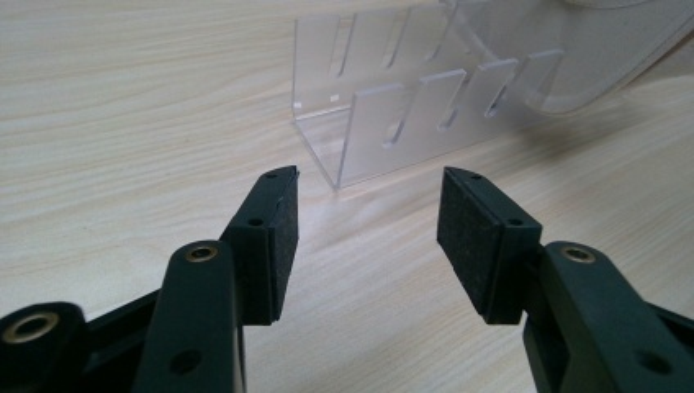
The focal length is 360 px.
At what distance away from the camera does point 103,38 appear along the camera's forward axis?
0.871 feet

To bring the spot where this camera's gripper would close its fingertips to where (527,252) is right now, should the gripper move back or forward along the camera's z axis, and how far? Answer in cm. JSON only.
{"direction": "back", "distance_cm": 3.2}

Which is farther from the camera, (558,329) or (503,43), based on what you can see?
(503,43)

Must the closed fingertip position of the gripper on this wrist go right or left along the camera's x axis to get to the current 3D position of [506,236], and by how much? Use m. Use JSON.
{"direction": "right", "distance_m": 0.025}

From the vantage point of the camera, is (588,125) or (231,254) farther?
(588,125)

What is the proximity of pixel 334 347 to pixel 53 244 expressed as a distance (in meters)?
0.14

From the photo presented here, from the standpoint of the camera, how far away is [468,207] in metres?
0.09

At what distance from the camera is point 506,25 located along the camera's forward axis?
0.784 ft

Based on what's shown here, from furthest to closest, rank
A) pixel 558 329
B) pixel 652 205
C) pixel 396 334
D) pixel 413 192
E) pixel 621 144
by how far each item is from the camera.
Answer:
pixel 621 144
pixel 652 205
pixel 413 192
pixel 396 334
pixel 558 329

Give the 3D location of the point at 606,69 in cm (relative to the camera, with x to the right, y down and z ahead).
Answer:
(13.0, -6.4, 17.6)

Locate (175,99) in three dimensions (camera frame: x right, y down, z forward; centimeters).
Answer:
(-11.4, -6.5, 23.6)

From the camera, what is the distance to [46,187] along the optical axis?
0.599ft

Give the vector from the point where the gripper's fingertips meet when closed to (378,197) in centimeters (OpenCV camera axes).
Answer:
(0.9, -0.2, 9.8)

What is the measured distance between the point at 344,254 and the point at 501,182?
120mm

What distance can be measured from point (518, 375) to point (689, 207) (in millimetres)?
194

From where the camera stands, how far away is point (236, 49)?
280mm

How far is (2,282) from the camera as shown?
0.497 feet

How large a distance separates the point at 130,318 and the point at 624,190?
29.4cm

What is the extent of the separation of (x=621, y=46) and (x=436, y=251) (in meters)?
0.14

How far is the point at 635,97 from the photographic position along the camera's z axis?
32.4 centimetres

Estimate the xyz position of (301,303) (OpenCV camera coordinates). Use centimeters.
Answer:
(-2.1, 5.0, 16.5)

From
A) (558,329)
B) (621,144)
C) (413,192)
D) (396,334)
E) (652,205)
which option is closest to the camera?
(558,329)

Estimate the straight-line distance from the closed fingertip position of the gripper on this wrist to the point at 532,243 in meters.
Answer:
0.05

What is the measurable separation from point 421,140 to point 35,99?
23.9 centimetres

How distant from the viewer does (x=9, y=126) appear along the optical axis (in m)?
0.20

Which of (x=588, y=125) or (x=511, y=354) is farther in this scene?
(x=588, y=125)

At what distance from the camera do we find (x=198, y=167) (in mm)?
205
